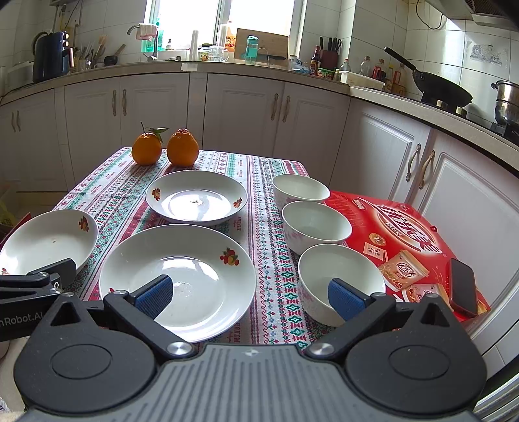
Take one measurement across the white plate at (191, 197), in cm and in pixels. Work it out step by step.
True span: about 18.0 cm
Opposite edges: (146, 192), (246, 203)
Span in the image = sqrt((246 - 146)^2 + (203 - 192)^2) = 101 px
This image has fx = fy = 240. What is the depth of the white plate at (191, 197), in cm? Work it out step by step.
Depth = focal length * true span / span in the image = 240 * 18.0 / 101 = 42.8 cm
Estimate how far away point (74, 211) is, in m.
0.32
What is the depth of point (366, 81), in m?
1.05
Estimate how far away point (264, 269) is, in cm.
32.8
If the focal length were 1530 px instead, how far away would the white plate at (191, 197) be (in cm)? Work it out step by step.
Depth = focal length * true span / span in the image = 1530 * 18.0 / 101 = 272.7 cm
